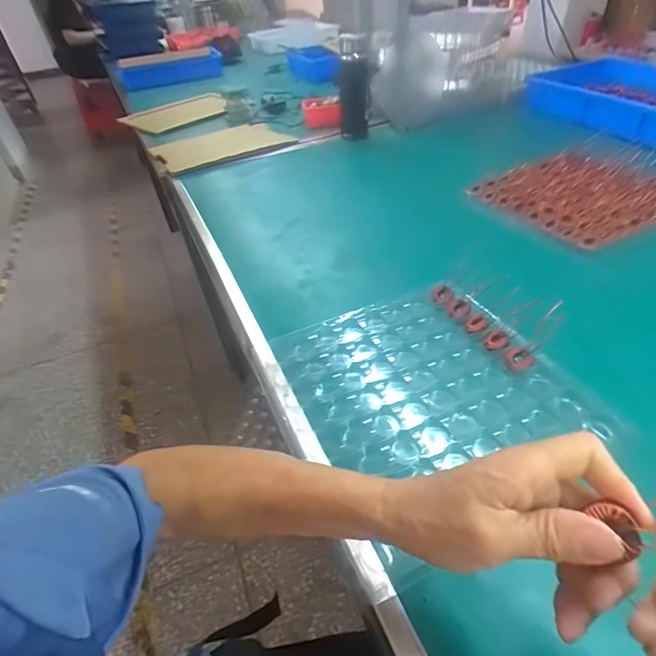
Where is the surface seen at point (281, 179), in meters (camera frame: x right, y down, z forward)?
(-0.102, -0.327, 0.900)

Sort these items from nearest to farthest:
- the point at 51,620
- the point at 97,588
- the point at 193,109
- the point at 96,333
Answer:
the point at 51,620, the point at 97,588, the point at 193,109, the point at 96,333

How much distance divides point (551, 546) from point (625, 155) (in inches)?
32.62

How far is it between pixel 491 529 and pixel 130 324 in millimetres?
1662

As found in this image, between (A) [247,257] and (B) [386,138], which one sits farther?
(B) [386,138]

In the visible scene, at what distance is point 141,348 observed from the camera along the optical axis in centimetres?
153.1

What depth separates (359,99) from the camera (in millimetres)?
1097

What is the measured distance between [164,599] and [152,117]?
4.251 ft

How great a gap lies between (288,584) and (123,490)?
0.823 m

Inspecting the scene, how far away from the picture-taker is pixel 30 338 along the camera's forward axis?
161.4 centimetres

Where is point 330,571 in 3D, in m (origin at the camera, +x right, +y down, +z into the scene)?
(0.005, 0.565, 0.949)

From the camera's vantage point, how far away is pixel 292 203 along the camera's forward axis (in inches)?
32.08

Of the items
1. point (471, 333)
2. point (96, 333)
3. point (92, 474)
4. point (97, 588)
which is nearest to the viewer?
point (97, 588)

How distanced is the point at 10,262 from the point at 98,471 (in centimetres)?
228.1

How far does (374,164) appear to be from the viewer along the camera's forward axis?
1074 millimetres

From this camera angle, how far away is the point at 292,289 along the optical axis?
59.2 centimetres

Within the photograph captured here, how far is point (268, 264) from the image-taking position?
2.166 feet

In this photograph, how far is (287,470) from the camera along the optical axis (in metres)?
0.289

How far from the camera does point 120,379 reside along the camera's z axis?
144.3cm

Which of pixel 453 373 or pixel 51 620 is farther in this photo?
pixel 453 373

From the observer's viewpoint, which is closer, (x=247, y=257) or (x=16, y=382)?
(x=247, y=257)

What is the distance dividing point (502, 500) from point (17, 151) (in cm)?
261.9

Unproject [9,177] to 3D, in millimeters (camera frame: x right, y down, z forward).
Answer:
(-1641, -775, 2107)
